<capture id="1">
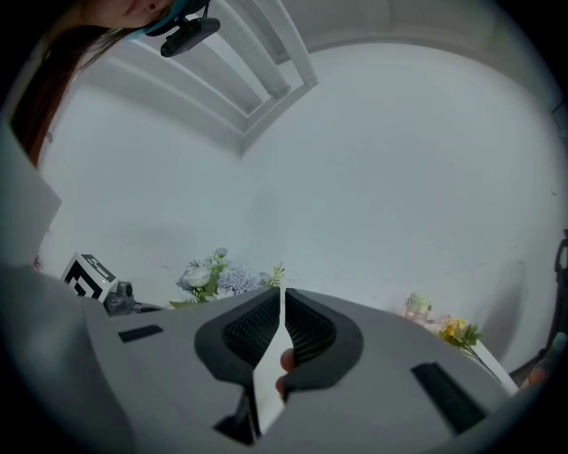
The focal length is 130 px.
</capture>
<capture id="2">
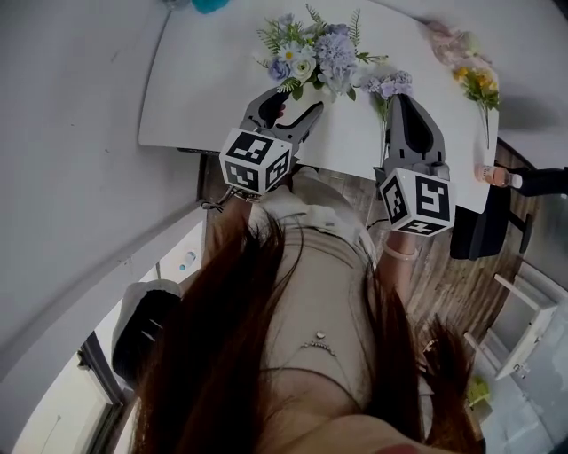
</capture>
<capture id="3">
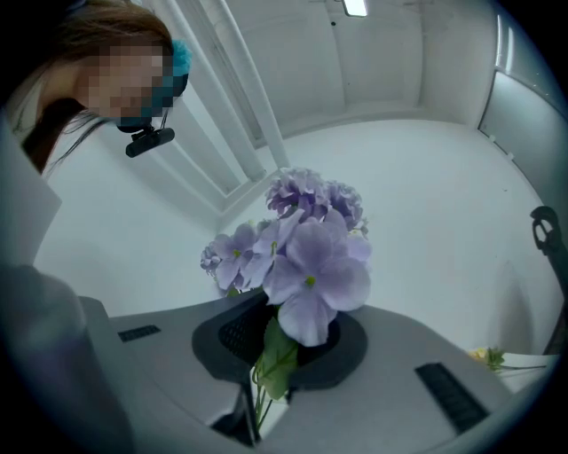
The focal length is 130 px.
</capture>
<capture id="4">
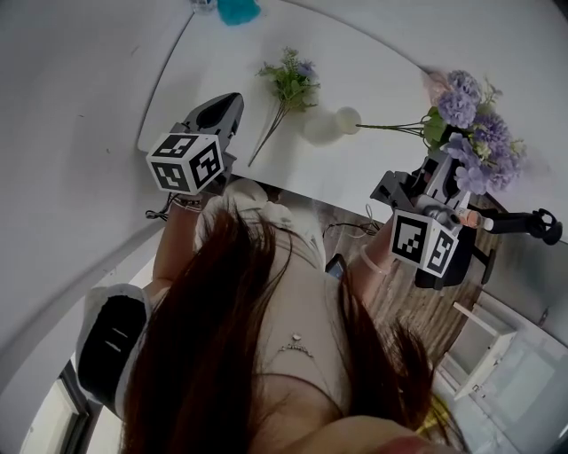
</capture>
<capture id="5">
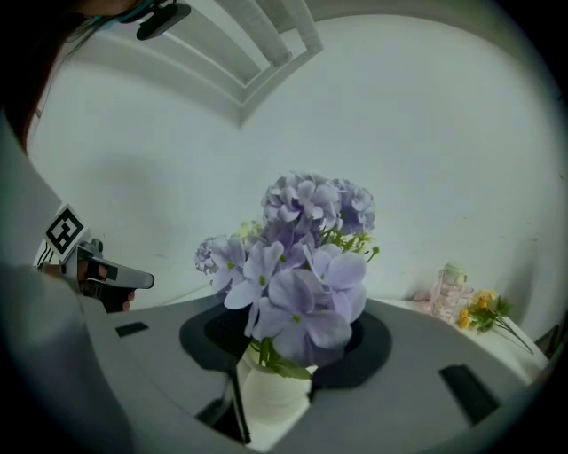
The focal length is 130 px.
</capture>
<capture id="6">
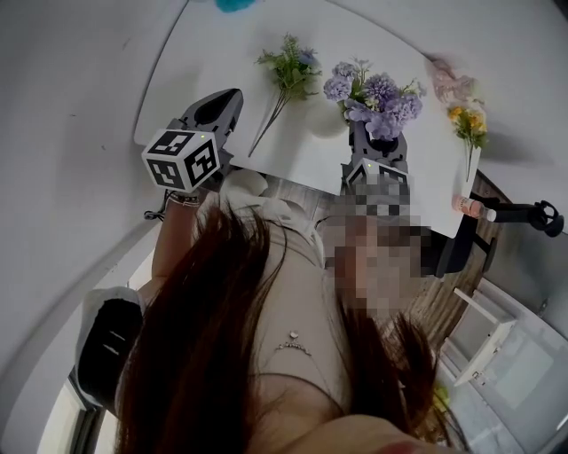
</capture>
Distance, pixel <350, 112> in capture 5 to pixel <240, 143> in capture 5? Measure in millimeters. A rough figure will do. 564 mm
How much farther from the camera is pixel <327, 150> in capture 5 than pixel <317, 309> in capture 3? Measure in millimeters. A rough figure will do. 399 mm
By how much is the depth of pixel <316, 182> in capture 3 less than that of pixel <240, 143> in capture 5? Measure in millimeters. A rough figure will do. 557 mm
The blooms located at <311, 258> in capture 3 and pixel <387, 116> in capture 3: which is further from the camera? Pixel <387, 116> in capture 3
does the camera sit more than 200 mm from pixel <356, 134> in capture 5 Yes
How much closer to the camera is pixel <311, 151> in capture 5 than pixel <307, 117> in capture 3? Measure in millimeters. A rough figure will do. 1067 mm
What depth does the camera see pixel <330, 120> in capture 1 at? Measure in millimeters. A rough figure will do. 542 mm
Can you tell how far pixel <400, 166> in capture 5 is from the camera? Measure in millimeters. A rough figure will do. 357 mm
